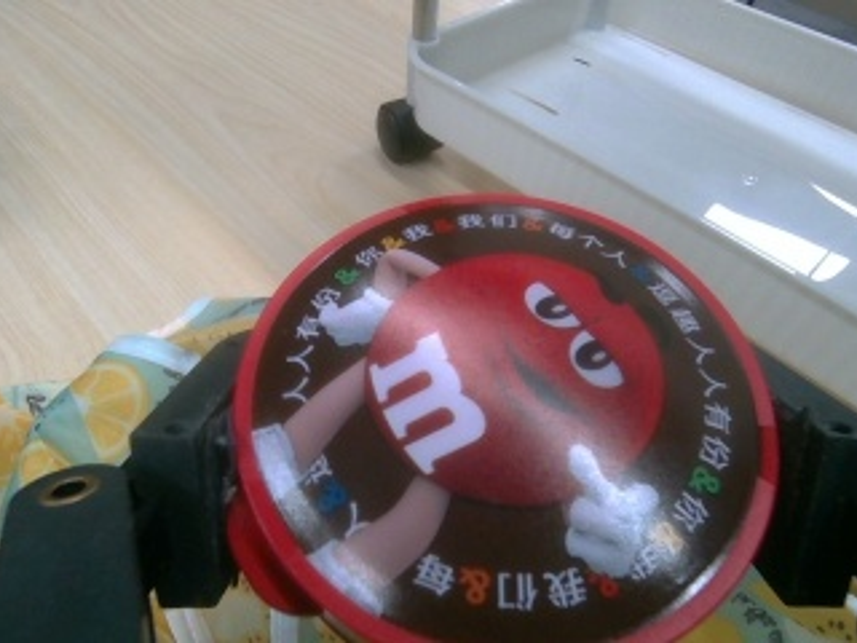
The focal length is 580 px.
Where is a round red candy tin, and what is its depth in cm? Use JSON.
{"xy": [502, 416], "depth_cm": 7.3}
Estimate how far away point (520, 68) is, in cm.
35.1
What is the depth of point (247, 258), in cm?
29.3
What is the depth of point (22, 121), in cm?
35.5
